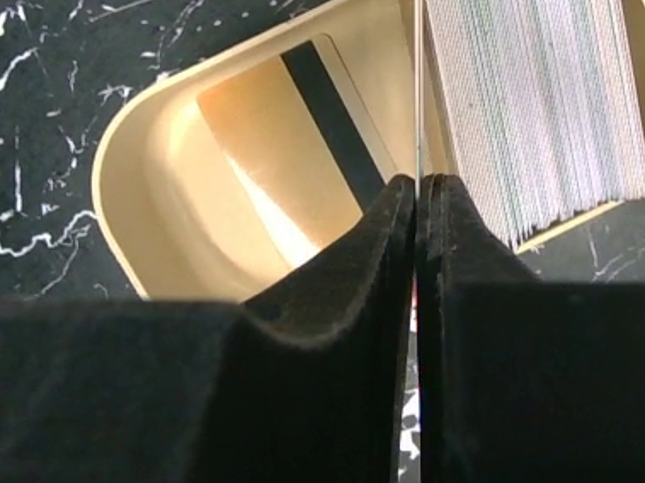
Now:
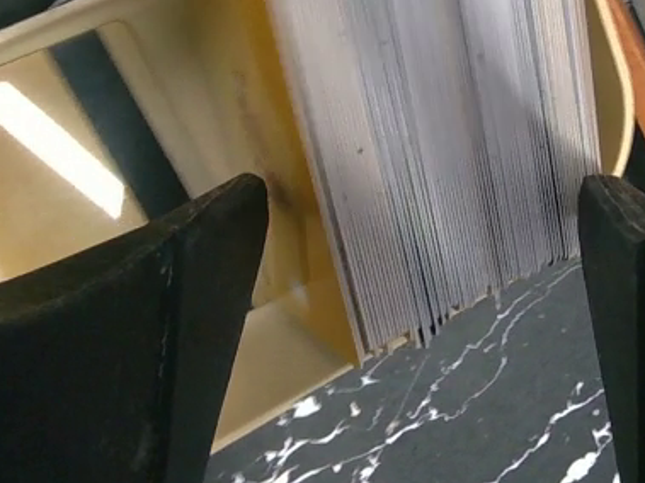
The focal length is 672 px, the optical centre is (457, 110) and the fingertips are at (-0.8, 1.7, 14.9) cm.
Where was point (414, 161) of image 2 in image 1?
[505, 114]
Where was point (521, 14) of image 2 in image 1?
[578, 17]
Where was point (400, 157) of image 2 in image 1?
[496, 111]
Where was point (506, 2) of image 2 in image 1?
[567, 8]
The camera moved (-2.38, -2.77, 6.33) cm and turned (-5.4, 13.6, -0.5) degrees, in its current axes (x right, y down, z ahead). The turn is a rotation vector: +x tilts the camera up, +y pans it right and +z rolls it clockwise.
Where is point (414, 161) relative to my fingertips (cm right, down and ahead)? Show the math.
Same point in image 1: (505, 114)
Lens distortion: small
With the camera's turn undone = (505, 114) rotated by (5.4, -13.6, 0.5) degrees = (344, 50)
Disparity in y = 50 - 161 = -111 px
Pixels from centre = 50 - 110 = -60 px
Depth = (focal length * move down - pixels from centre * move ahead) / disparity = (672 * (-2.77) - (-60) * 6.33) / (-111) = (-1861.44 - (-379.8)) / (-111) = -1481.64 / (-111) = 13.3 cm
Right of the camera = (x - centre x) * depth / focal length = (414 - 457) * 13.3 / 672 = -0.9 cm
Down from the camera = (y - centre y) * depth / focal length = (161 - 110) * 13.3 / 672 = 1.0 cm
Offset = (right, down, depth) - fingertips = (-0.9, 1.0, 13.3) - (-0.8, 1.7, 14.9) = (-0.1, -0.7, -1.6) cm
Between the fingers? maybe
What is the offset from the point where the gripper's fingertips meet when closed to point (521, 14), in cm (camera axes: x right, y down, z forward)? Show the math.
Same point in image 1: (578, 17)
Lens distortion: small
With the camera's turn undone = (578, 17) rotated by (5.4, -13.6, 0.5) degrees = (419, -47)
Disparity in x = 419 - 521 = -102 px
Pixels from centre = 419 - 457 = -38 px
Depth = (focal length * move right - pixels from centre * move ahead) / disparity = (672 * (-2.38) - (-38) * 6.33) / (-102) = (-1599.36 - (-240.54)) / (-102) = -1358.82 / (-102) = 13.3 cm
Right of the camera = (x - centre x) * depth / focal length = (521 - 457) * 13.3 / 672 = 1.3 cm
Down from the camera = (y - centre y) * depth / focal length = (14 - 110) * 13.3 / 672 = -1.9 cm
Offset = (right, down, depth) - fingertips = (1.3, -1.9, 13.3) - (-0.8, 1.7, 14.9) = (2.1, -3.6, -1.6) cm
Between the fingers? no
